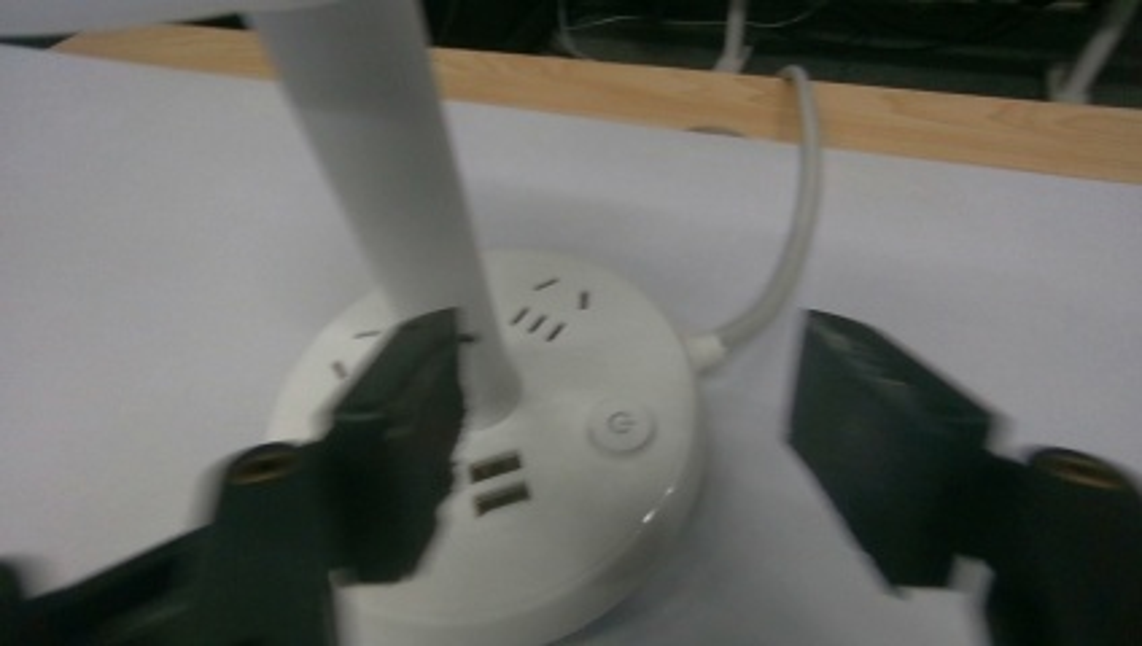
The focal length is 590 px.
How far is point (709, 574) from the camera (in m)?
0.15
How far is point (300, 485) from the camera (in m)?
0.06
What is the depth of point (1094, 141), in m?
0.29
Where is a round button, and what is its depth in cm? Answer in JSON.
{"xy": [620, 423], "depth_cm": 14.7}
